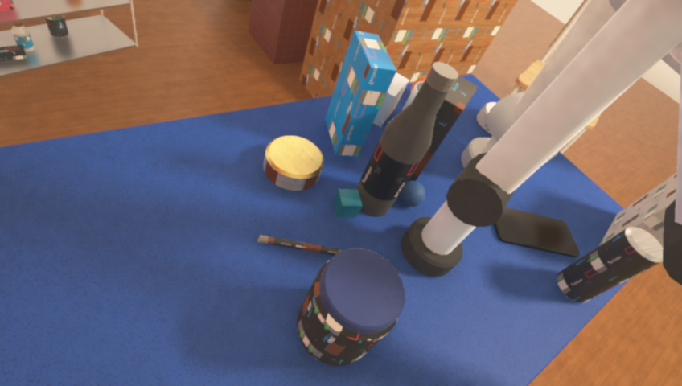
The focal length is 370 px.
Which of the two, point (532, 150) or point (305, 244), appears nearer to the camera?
point (532, 150)

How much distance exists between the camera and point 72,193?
43.4cm

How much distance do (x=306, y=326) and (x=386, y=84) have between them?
331 mm

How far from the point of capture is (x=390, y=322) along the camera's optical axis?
13.01 inches

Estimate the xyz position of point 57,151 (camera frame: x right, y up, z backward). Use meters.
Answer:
(-0.354, 0.052, -0.463)

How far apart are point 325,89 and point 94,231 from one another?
5.410ft

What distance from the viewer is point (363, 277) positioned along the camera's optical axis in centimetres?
35.1

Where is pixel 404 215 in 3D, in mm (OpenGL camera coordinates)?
(96, -34, -567)

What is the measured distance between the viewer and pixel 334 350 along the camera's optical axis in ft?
1.175

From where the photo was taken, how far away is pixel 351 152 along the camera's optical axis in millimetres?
607

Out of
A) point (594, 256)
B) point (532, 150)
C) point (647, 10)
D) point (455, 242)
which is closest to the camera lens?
point (647, 10)

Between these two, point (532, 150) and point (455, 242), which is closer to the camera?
point (532, 150)

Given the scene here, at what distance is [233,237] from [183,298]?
92 mm

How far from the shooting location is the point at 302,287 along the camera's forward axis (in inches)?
17.46

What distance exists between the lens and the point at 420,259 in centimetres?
48.8

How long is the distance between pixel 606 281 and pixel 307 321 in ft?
1.368

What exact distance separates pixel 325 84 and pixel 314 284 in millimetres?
1706

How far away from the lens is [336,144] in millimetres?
601

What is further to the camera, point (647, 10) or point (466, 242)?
point (466, 242)

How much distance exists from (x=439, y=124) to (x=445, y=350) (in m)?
0.295

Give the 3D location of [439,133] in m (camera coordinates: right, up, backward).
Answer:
(0.141, 0.084, -0.529)

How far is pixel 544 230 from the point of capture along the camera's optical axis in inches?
24.68

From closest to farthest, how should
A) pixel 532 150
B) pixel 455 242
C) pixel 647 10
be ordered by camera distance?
pixel 647 10 < pixel 532 150 < pixel 455 242
